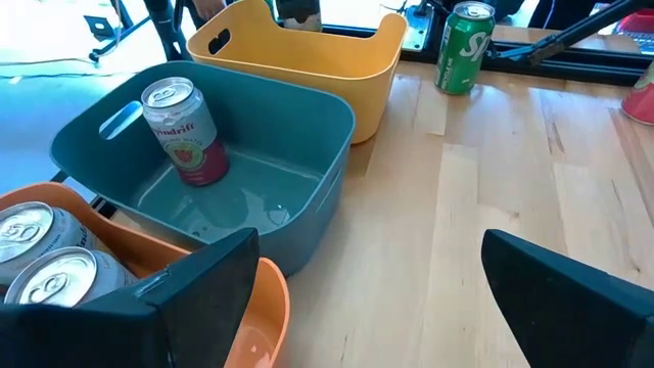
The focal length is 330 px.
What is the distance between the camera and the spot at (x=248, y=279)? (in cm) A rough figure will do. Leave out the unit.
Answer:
10
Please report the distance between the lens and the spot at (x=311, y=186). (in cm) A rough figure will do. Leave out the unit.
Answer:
42
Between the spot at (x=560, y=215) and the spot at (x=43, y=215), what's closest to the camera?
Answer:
spot at (x=43, y=215)
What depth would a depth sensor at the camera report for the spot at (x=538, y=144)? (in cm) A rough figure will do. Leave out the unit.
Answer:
46
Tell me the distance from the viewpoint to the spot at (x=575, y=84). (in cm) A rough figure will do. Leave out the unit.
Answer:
55
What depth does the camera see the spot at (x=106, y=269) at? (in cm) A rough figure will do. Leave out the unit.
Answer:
23
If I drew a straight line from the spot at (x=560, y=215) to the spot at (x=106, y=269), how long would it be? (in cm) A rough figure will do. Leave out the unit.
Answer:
46
